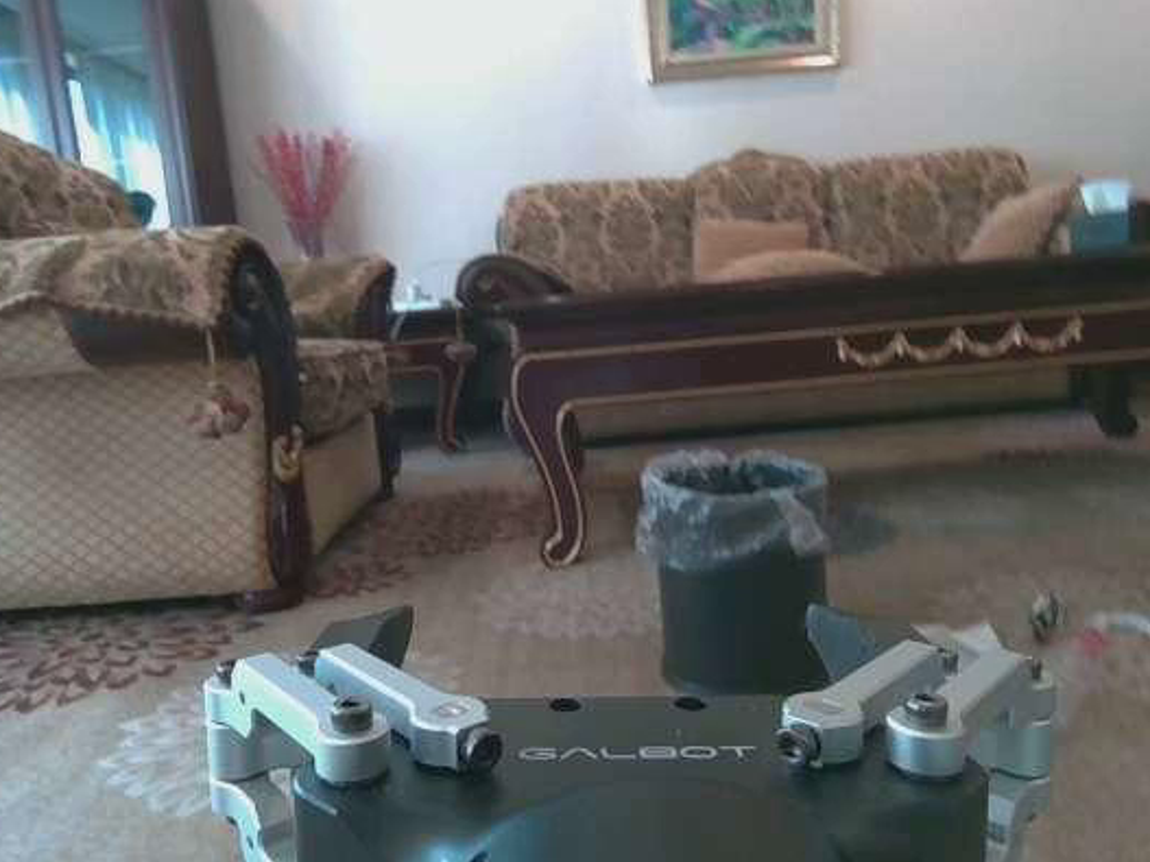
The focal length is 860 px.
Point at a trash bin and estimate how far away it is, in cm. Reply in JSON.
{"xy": [732, 535], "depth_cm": 100.8}
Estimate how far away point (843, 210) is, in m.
3.315
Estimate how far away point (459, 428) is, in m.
3.031
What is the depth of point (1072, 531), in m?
1.573
